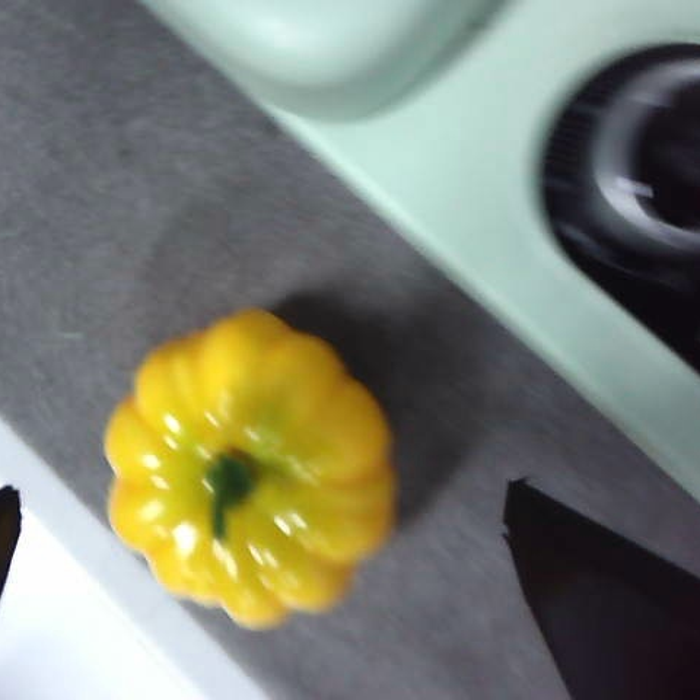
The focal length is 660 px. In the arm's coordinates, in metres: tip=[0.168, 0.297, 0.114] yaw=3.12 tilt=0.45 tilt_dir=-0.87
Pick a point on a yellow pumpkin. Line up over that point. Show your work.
Yellow pumpkin: pixel (251, 465)
Spot straight below the gripper: (318, 460)
Offset right in the image ≈ -0.017 m
Offset up in the image ≈ -0.002 m
Image right, in the arm's axes = (cos(yaw), sin(yaw)) = (cos(3.12), sin(3.12)) = (-1.000, 0.022)
Image up, in the arm's axes = (-sin(yaw), cos(yaw)) = (-0.022, -1.000)
Move = offset right · image right + offset up · image up = -0.017 · (-1.000, 0.022) + (-0.002) · (-0.022, -1.000) = (0.017, 0.002) m
New position = tip + move = (0.168, 0.297) + (0.017, 0.002) = (0.185, 0.299) m
Length of the move = √(0.017² + 0.002²) = 0.017 m
Lined up to begin with (within 0.02 m)? 0.017 < 0.02, so yes
